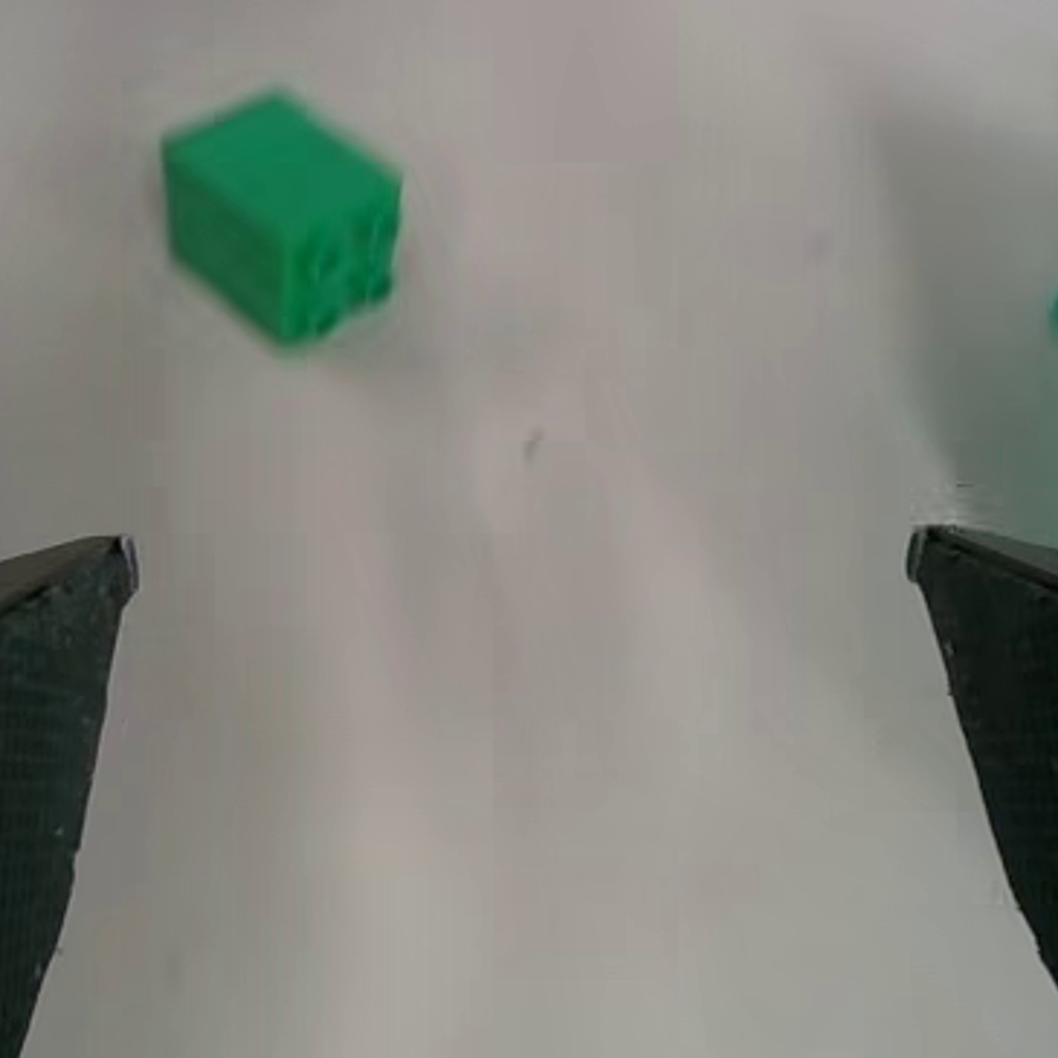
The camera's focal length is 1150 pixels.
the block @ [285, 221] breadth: 5 cm
